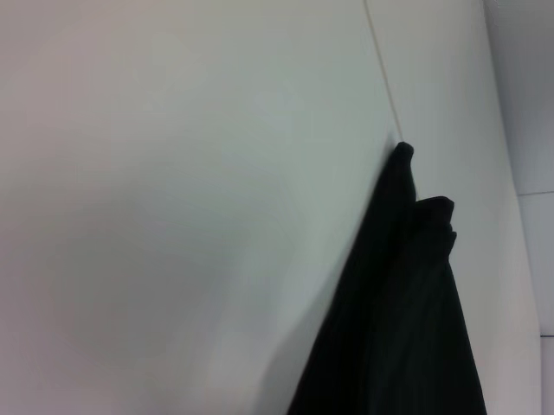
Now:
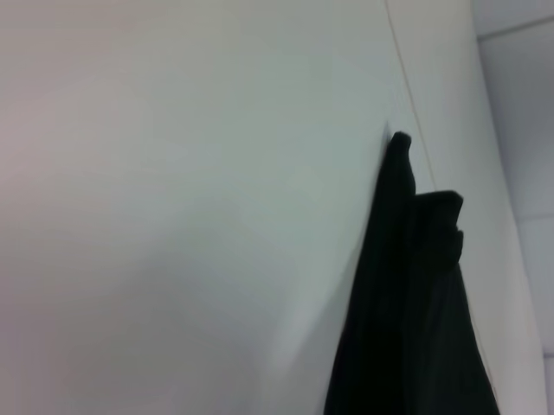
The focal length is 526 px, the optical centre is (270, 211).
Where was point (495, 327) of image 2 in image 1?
[481, 319]
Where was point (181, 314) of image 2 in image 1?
out of view
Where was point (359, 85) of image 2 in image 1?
[288, 33]
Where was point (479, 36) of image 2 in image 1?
out of view
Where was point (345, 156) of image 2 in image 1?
[251, 127]
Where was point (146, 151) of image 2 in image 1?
out of view
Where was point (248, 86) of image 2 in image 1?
[26, 14]
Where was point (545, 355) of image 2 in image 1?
[543, 337]
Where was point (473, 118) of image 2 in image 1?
[469, 84]
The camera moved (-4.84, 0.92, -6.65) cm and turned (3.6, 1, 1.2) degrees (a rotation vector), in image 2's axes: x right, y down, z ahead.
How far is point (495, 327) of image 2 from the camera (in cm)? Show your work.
Match in image 1: (481, 319)
Lens distortion: small
Corrected for the turn = (481, 319) rotated by (-3.6, -1, -1.2) degrees = (476, 349)
Shift in y = 349 − 327 = 22 px
Pixels from centre = 349 − 211 = 138 px
Depth = (focal length × move down − pixels from centre × move ahead) / shift = (526 × 0.92 − 138 × (-6.65)) / 22 = (483.92 − (-917.7)) / 22 = 1401.62 / 22 = 63.7 cm
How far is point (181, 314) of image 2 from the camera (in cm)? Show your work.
Match in image 1: out of view, so can't triangulate
Depth by eye ≈ 13.6 cm
